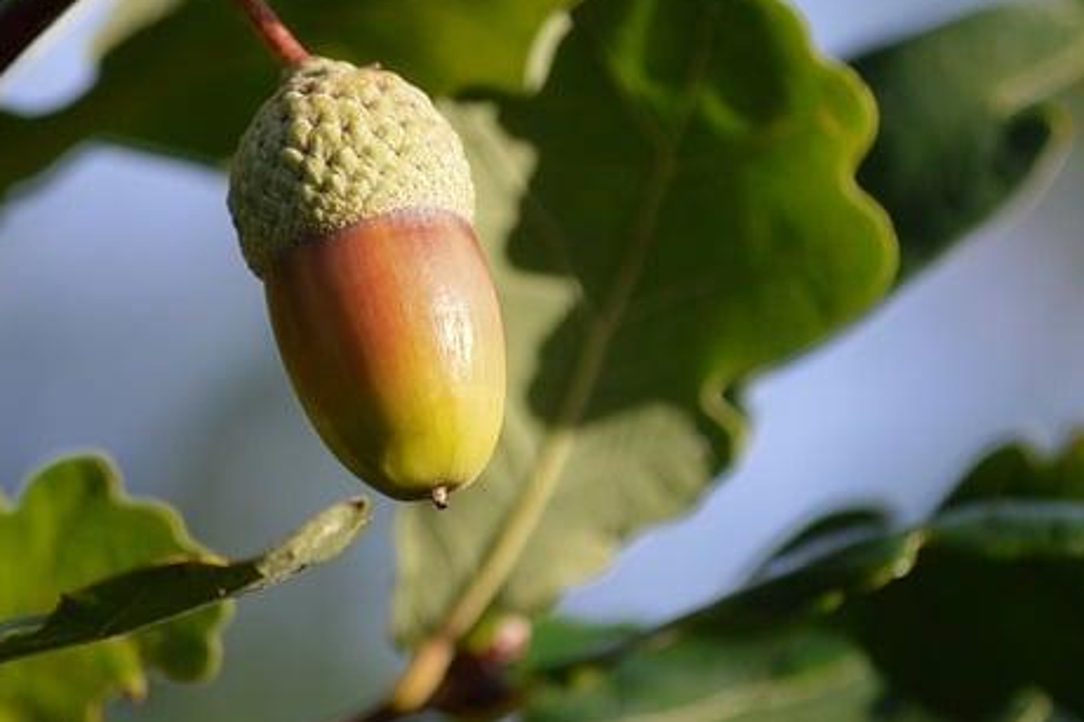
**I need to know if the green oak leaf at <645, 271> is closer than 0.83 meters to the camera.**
yes

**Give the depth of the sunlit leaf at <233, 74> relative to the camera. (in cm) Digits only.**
38.6

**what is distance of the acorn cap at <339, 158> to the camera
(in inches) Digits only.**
11.3

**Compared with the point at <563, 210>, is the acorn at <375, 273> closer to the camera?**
yes

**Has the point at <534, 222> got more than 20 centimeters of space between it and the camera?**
yes

